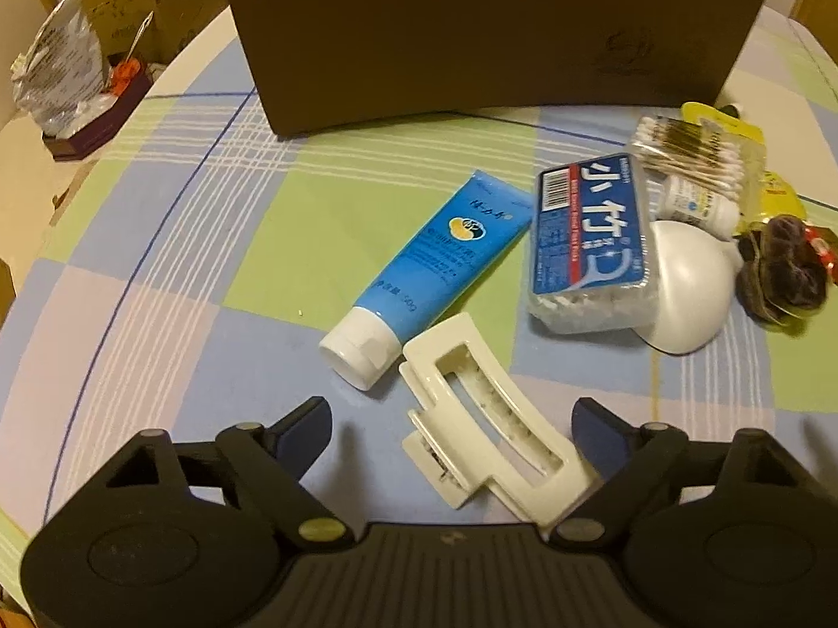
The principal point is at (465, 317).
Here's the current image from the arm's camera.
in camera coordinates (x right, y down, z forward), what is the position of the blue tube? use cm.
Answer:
(-0.6, -1.1, 19.3)
